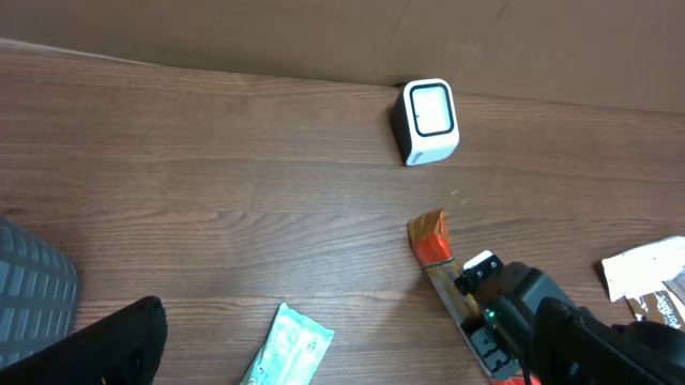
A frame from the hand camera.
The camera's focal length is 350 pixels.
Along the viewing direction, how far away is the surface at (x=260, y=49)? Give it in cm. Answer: 57 cm
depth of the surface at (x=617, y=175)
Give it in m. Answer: 0.71 m
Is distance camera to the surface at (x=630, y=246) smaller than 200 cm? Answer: Yep
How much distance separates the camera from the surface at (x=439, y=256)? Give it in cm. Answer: 51 cm
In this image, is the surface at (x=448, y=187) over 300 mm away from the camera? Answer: Yep
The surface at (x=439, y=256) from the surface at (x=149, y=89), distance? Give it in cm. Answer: 53 cm
